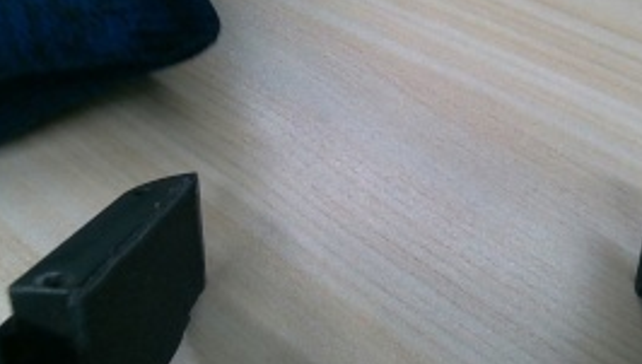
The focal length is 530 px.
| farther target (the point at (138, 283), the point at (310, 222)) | the point at (310, 222) |
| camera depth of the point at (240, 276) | 4.1 inches |
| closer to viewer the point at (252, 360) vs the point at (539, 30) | the point at (252, 360) |
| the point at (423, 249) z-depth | 4.1 inches |
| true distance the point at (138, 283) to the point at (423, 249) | 2.2 inches |
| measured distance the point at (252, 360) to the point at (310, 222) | 1.1 inches |
